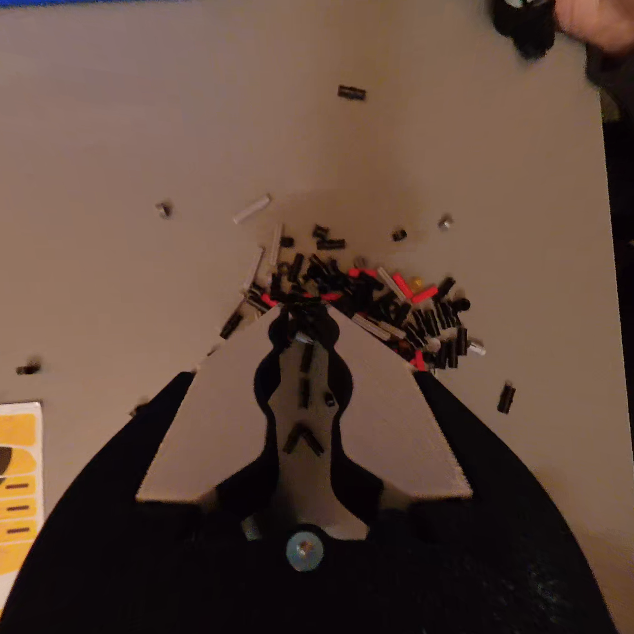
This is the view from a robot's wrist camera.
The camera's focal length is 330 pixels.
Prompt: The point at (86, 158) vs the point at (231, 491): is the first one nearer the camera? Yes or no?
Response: No

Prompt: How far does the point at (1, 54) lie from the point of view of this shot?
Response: 7.2 in

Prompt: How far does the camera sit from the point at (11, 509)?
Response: 6.1 in

